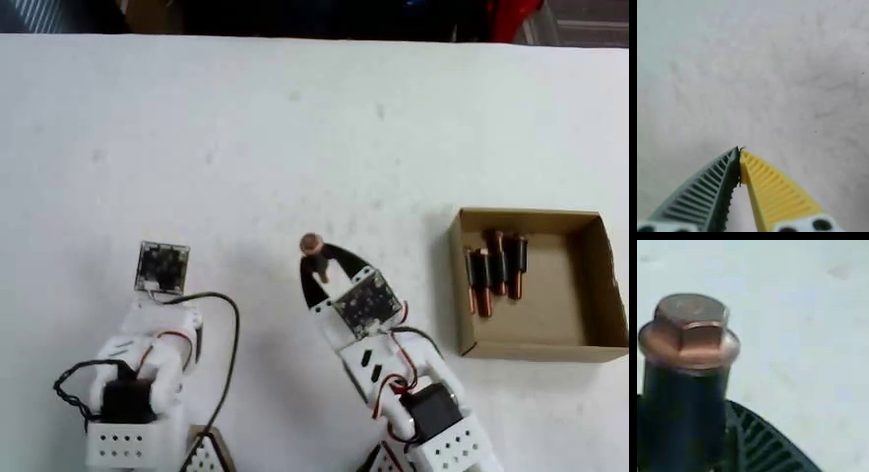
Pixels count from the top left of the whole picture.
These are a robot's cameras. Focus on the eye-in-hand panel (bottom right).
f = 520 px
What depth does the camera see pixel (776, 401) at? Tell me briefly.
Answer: 28.7 cm.
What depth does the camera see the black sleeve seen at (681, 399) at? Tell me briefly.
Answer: 9.9 cm.
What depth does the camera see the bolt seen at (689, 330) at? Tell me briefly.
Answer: 9.1 cm.
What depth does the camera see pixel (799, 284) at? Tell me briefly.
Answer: 37.6 cm.
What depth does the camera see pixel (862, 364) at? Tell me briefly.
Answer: 32.9 cm.
